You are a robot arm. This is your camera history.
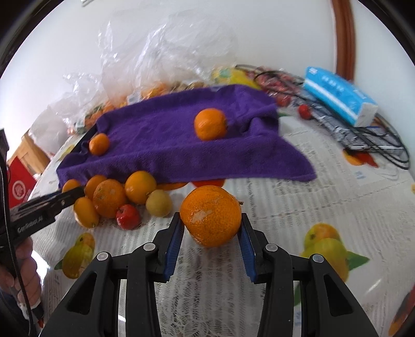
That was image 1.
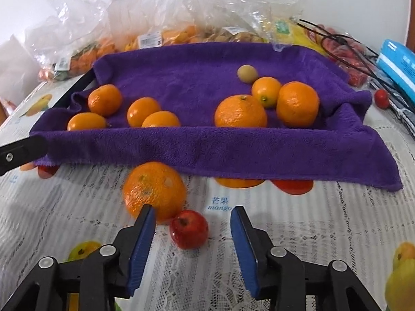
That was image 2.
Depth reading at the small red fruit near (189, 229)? 11.8 cm
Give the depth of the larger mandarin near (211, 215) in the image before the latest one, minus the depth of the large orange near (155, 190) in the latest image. -3.3 cm
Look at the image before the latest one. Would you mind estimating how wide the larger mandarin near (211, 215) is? 3.7 cm
